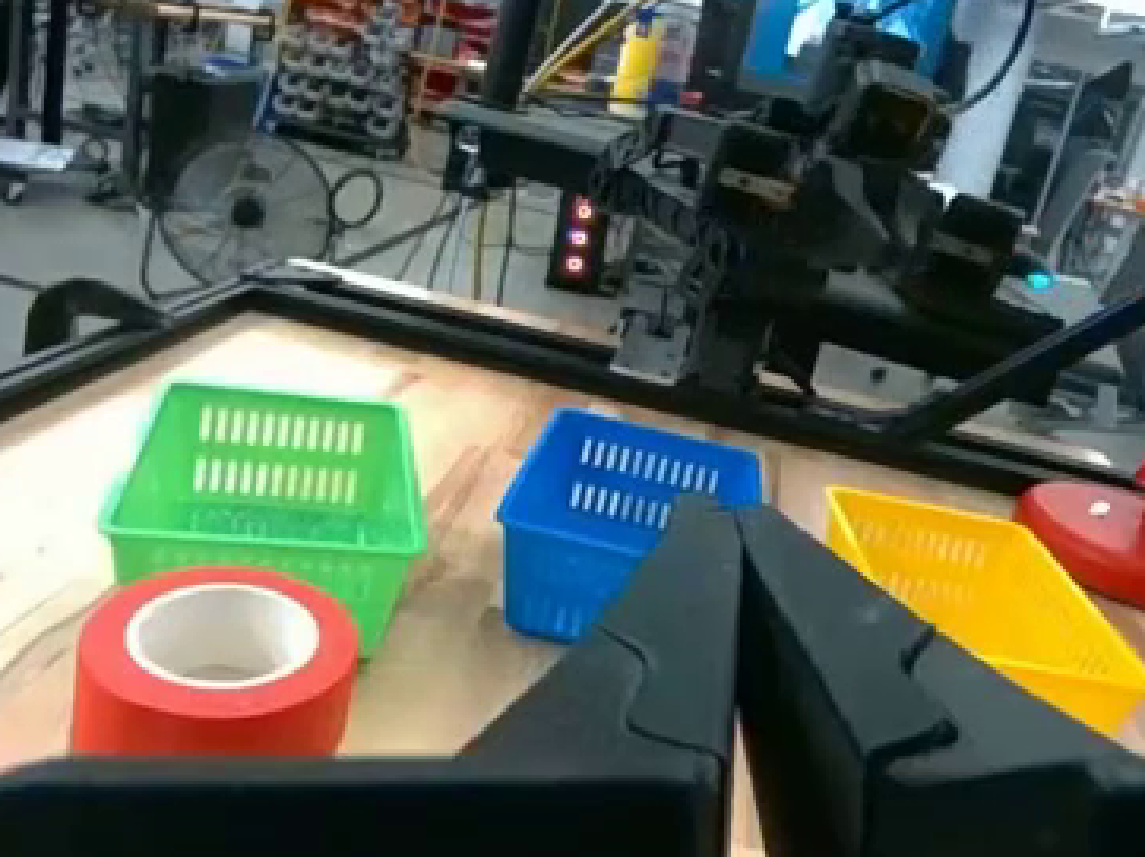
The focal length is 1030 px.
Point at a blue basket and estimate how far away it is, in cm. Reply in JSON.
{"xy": [615, 507], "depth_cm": 53.1}
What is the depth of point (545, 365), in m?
0.719
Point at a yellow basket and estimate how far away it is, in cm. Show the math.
Pixel: (982, 592)
Opposite edges: (864, 491), (1142, 701)
Apparent span = sqrt((1142 - 864)^2 + (701 - 491)^2) = 348 px
Physical span: about 15.5 cm
Depth = focal length * physical span / apparent span = 1030 * 15.5 / 348 = 45.9 cm
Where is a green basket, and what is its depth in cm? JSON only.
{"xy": [264, 482], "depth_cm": 47.7}
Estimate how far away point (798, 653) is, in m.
0.075
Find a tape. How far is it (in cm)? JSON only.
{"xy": [213, 668], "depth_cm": 24.7}
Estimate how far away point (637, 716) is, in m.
0.063
